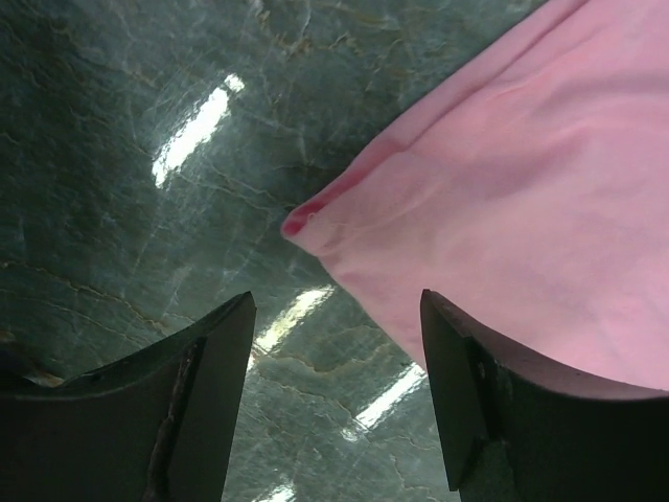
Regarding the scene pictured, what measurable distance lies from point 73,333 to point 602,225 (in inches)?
9.33

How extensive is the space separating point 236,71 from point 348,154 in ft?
0.167

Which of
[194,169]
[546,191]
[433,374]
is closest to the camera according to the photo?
[433,374]

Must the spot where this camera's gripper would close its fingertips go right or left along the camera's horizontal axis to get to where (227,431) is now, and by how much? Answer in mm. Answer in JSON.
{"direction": "left", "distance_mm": 31}

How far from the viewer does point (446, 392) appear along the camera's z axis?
116mm

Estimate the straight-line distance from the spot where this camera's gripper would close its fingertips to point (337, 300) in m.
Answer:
0.033

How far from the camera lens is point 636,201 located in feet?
0.610

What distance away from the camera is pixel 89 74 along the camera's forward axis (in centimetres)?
14.0

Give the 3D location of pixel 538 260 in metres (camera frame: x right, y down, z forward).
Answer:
(0.092, 0.004, 0.188)

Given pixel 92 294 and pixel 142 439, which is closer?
pixel 142 439

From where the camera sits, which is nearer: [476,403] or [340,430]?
[476,403]

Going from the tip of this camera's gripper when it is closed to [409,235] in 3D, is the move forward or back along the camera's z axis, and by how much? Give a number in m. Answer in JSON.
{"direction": "forward", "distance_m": 0.026}

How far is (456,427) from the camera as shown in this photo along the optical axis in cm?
10.8

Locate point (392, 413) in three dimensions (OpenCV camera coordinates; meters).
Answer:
(0.026, 0.081, 0.206)

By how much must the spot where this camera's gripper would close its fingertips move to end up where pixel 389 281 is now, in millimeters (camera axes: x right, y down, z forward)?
(23, -6, 31)

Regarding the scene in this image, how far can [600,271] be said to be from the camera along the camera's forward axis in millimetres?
195

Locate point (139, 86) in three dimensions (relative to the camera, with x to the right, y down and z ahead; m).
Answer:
(-0.071, -0.059, 0.144)

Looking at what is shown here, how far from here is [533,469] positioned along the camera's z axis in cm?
6.6

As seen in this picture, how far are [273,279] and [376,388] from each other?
2.99 inches

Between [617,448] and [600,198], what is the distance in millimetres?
165

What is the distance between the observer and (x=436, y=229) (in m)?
0.176

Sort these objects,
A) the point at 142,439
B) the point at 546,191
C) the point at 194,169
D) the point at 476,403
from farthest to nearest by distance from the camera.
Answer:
1. the point at 546,191
2. the point at 194,169
3. the point at 476,403
4. the point at 142,439

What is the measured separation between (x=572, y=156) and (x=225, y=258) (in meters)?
0.154

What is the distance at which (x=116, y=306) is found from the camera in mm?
167

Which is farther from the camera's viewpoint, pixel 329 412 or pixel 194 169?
pixel 329 412

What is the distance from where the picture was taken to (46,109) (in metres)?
0.142

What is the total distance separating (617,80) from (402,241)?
111 millimetres
